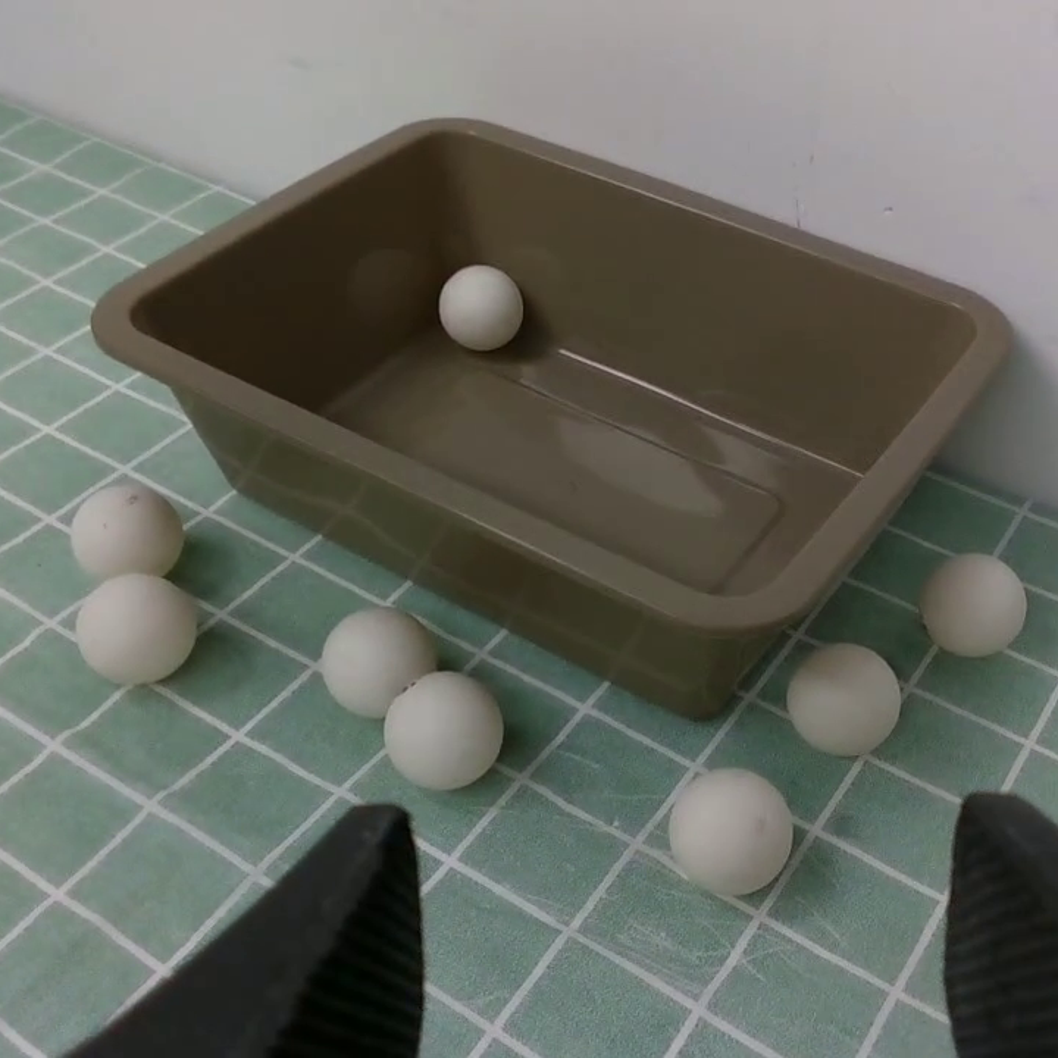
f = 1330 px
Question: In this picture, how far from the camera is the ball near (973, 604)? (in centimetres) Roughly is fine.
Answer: 43 cm

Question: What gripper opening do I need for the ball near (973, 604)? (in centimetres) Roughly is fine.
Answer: 3 cm

